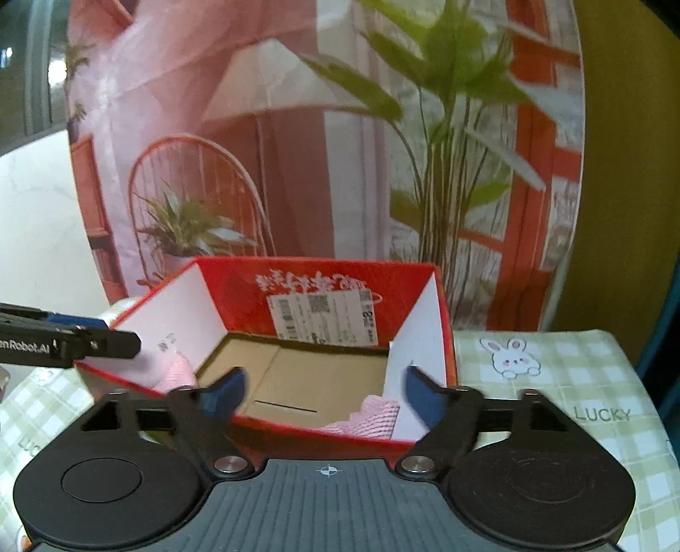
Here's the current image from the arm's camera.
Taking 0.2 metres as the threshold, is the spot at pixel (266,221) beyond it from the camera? Yes
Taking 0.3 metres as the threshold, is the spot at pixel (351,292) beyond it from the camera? Yes
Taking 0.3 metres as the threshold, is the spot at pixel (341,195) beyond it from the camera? Yes
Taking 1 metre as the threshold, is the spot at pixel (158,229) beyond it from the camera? No
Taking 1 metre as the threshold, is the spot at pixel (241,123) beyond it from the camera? No
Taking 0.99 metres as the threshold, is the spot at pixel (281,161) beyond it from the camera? No
